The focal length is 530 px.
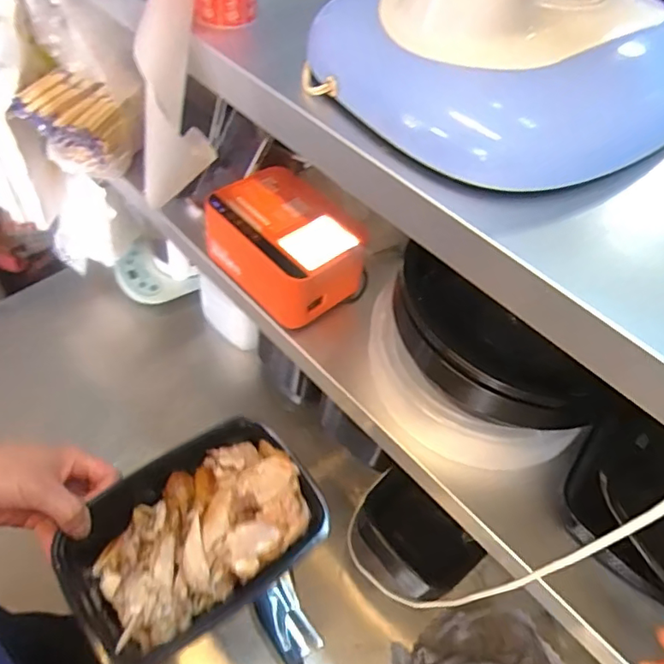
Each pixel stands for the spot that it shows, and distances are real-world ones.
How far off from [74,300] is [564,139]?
35.55 inches

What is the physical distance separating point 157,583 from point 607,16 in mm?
545

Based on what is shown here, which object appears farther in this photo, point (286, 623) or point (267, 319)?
point (286, 623)

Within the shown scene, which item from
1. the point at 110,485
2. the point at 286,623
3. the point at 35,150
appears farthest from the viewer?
the point at 35,150

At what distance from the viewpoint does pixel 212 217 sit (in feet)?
1.916

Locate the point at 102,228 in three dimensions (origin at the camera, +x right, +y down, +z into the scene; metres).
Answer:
(-0.380, -0.172, 0.855)

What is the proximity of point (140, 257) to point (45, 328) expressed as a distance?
24.2 centimetres

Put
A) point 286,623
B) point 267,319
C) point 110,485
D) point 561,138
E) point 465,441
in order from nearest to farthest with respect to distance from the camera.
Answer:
point 561,138, point 110,485, point 465,441, point 267,319, point 286,623

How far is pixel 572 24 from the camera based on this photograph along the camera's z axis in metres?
0.340

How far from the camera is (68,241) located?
0.848m

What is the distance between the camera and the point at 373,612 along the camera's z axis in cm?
71.8

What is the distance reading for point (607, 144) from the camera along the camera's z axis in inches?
12.90

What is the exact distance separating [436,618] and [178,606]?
386mm

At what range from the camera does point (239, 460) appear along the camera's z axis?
0.492 m

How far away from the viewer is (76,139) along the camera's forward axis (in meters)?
0.642

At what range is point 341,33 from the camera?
14.22 inches

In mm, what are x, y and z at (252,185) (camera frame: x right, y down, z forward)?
(-92, -170, 600)

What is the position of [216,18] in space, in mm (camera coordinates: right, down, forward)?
(-94, -256, 412)

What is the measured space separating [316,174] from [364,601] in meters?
0.559

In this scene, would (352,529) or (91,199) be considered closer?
(352,529)

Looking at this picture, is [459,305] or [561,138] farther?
[459,305]

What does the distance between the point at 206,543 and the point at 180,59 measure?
1.357 feet

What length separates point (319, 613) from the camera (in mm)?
728
